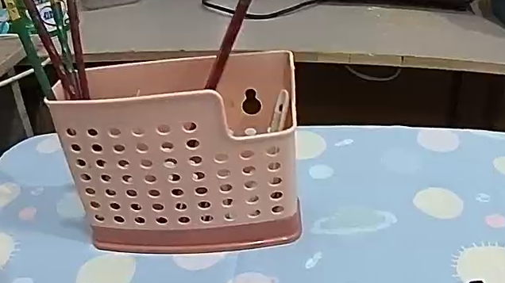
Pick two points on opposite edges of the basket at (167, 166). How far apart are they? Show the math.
Real span ≈ 15.9 cm
Opposite edges: (168, 60), (184, 252)
Apparent span = √((184 − 168)² + (252 − 60)²) = 193 px
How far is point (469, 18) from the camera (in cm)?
77.8
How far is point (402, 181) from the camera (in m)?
0.47
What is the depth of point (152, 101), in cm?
32.4
